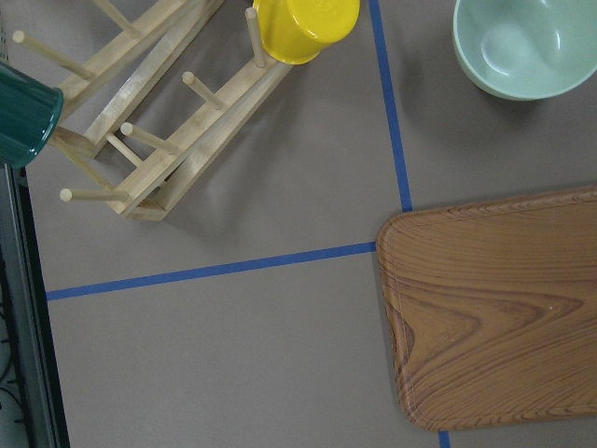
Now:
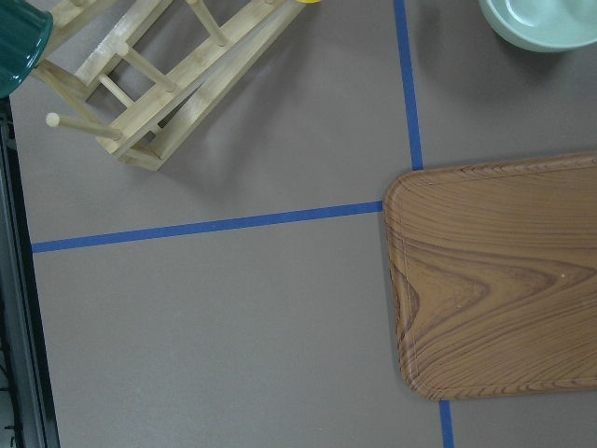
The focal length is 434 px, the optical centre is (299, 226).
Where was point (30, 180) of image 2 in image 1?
[44, 233]
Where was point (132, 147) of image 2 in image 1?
[138, 205]
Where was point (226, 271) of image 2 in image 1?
[230, 312]
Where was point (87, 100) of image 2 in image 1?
[95, 157]
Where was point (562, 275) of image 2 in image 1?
[550, 308]
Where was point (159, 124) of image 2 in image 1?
[164, 179]
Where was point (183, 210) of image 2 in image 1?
[188, 256]
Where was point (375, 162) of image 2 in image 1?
[367, 205]
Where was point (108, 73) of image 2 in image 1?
[115, 132]
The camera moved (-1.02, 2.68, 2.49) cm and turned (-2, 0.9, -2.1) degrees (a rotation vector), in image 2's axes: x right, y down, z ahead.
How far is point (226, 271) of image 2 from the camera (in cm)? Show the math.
In image 1: (230, 312)
Lens distortion: small
Without the rotation = (230, 312) rotated by (2, -0.9, 2.1) degrees = (221, 294)
Disparity in y = 294 - 271 = 23 px
Pixels from centre = 294 - 226 = 68 px
Depth = (focal length * move down - pixels from centre * move ahead) / disparity = (434 * 2.68 - 68 * 2.49) / 23 = (1163.12 - 169.32) / 23 = 993.8 / 23 = 43.2 cm
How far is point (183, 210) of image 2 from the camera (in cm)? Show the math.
In image 1: (188, 256)
Lens distortion: small
Without the rotation = (188, 256) rotated by (2, -0.9, 2.1) degrees = (180, 237)
Disparity in y = 237 - 210 = 27 px
Pixels from centre = 237 - 226 = 11 px
Depth = (focal length * move down - pixels from centre * move ahead) / disparity = (434 * 2.68 - 11 * 2.49) / 27 = (1163.12 - 27.39) / 27 = 1135.73 / 27 = 42.1 cm
